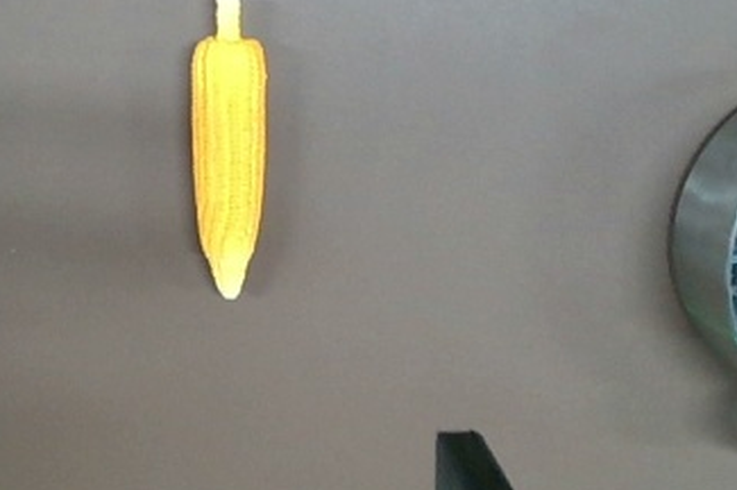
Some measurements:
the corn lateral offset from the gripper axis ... 0.7 cm to the right
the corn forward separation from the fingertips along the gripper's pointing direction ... 42.3 cm
